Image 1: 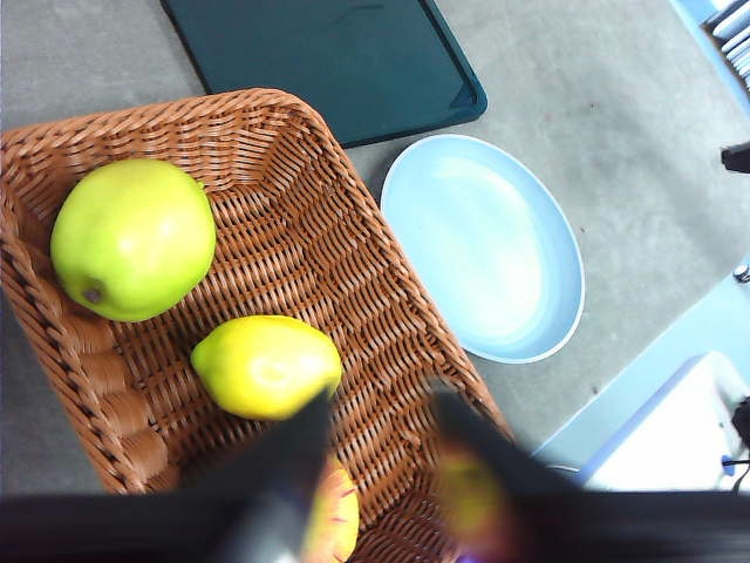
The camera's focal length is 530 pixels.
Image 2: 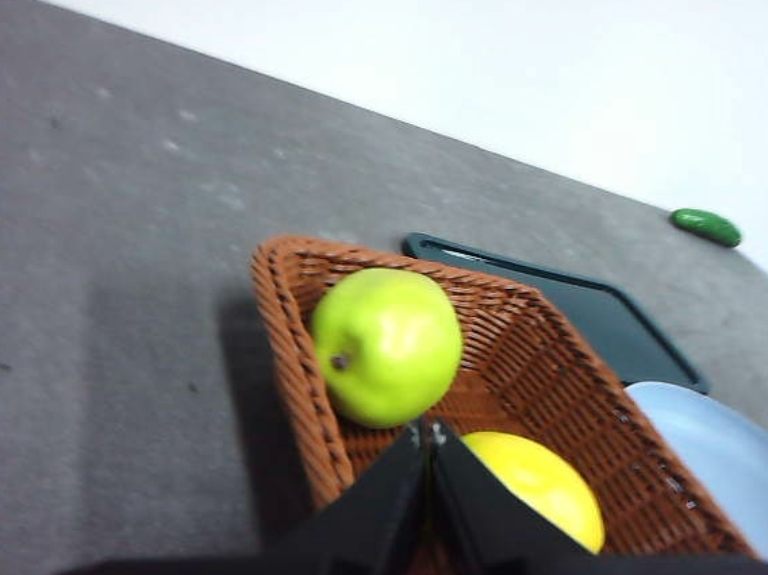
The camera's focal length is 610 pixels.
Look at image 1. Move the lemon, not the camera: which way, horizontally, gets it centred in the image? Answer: right
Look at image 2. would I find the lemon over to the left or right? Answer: right
